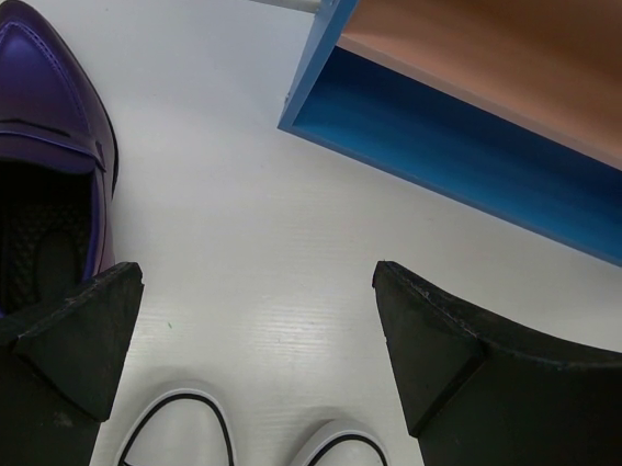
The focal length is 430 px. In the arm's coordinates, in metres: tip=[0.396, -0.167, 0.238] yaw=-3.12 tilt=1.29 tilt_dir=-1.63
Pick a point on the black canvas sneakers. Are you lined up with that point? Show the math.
Black canvas sneakers: at (178, 447)
Spot straight below the gripper: (198, 343)
Offset right in the image ~ -0.013 m
Offset up in the image ~ -0.072 m
Image right, in the arm's axes = (cos(yaw), sin(yaw)) = (cos(-3.12), sin(-3.12)) = (-1.000, -0.022)
Image up, in the arm's axes = (-sin(yaw), cos(yaw)) = (0.022, -1.000)
Move = offset right * image right + offset up * image up = -0.013 * (-1.000, -0.022) + (-0.072) * (0.022, -1.000) = (0.011, 0.072) m
New position = tip + move = (0.396, -0.167) + (0.011, 0.072) = (0.407, -0.095) m
Length of the move = sqrt(0.011**2 + 0.072**2) = 0.073 m
Lined up (within 0.02 m)? 0.073 >= 0.02, so no
